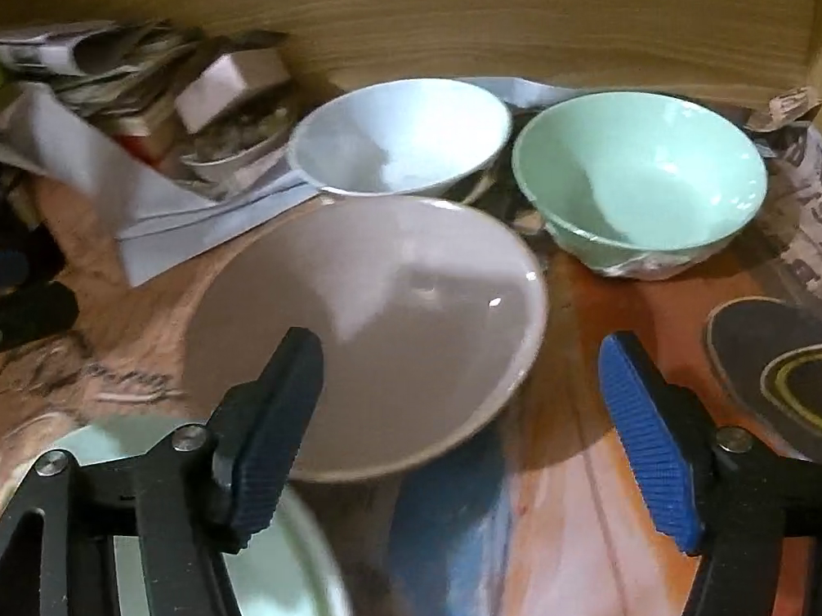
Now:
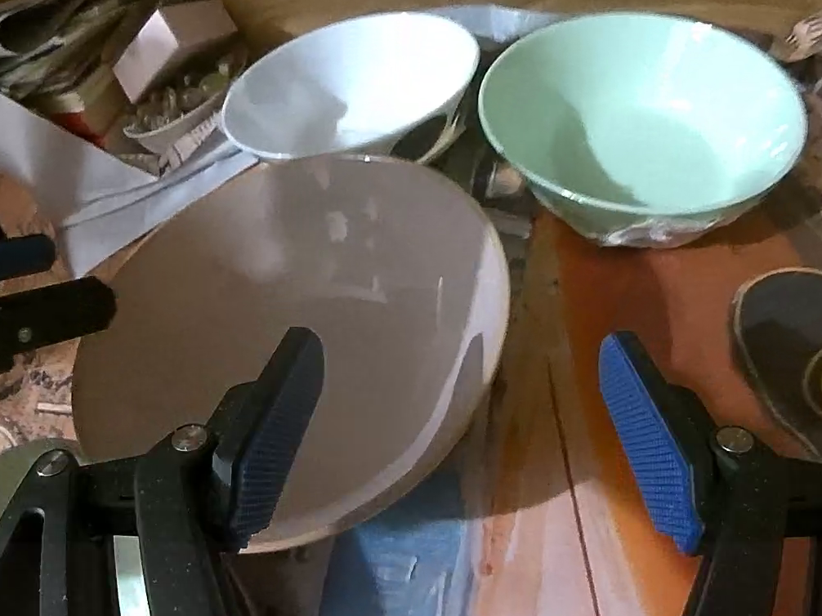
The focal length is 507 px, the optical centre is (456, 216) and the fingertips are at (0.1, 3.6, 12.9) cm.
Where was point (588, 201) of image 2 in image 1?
[597, 239]
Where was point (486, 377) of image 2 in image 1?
[520, 371]
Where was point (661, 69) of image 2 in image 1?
[655, 137]
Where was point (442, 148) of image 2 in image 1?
[477, 195]
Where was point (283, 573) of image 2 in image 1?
[353, 521]
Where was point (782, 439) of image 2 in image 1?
[760, 430]
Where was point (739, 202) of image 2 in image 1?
[710, 242]
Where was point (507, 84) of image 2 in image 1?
[535, 143]
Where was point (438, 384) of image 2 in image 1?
[485, 371]
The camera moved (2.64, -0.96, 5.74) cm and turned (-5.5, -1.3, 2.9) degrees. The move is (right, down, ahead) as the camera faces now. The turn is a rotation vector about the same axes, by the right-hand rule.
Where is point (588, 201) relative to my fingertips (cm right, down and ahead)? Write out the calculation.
Match in image 1: (597, 239)
Lens distortion: too large to triangulate
Depth by eye ≈ 16.8 cm
Right of the camera = (x - centre x) × depth / focal length = (588 - 456) × 16.8 / 507 = 4.4 cm
Down from the camera = (y - centre y) × depth / focal length = (201 - 216) × 16.8 / 507 = -0.5 cm
Offset = (right, down, depth) - fingertips = (4.4, -0.5, 16.8) - (0.1, 3.6, 12.9) = (4.3, -4.1, 3.9) cm
Between the fingers? no
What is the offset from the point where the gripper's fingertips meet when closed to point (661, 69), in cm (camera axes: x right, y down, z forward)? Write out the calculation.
Match in image 1: (655, 137)
Lens distortion: too large to triangulate
Depth by eye ≈ 24.6 cm
Right of the camera ≈ 10.9 cm
Down from the camera ≈ -7.8 cm
Offset = (right, down, depth) - fingertips = (10.9, -7.8, 24.6) - (0.1, 3.6, 12.9) = (10.8, -11.4, 11.7) cm
Between the fingers? no
